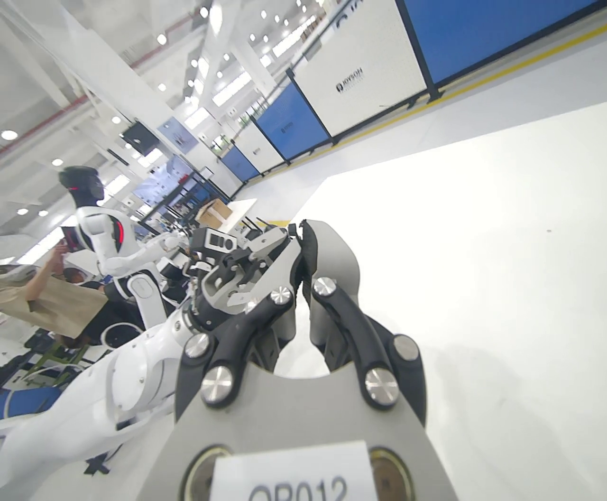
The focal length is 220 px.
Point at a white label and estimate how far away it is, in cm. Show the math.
Location: (335, 472)
Opposite edges: (214, 471), (371, 471)
Span in pixels = 371 − 214 = 157 px
Physical span ≈ 3.3 cm
Distance = focal length × physical span / span in pixels = 220 × 3.3 / 157 = 4.6 cm
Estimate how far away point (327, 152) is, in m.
2.880
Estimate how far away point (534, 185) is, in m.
0.269
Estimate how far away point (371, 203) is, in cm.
47.1
